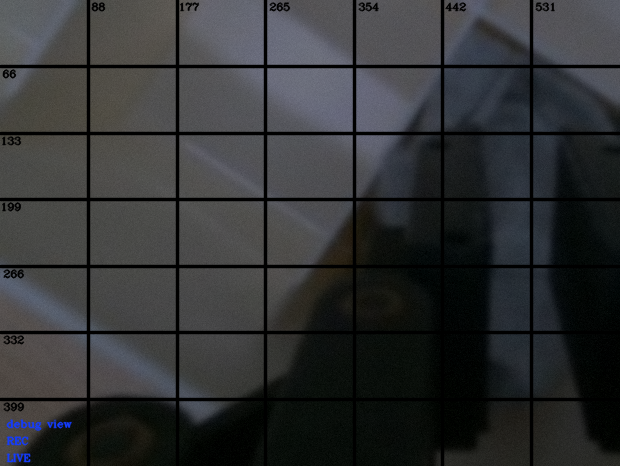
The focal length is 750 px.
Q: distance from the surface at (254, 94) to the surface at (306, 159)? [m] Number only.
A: 0.019
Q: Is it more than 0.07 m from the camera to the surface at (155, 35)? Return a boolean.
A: true
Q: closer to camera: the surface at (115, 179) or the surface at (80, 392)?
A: surface at (115, 179)
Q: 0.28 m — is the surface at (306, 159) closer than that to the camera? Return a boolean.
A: true
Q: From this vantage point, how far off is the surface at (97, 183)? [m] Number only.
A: 0.148
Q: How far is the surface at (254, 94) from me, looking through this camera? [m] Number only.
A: 0.173
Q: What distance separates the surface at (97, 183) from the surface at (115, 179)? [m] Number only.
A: 0.007
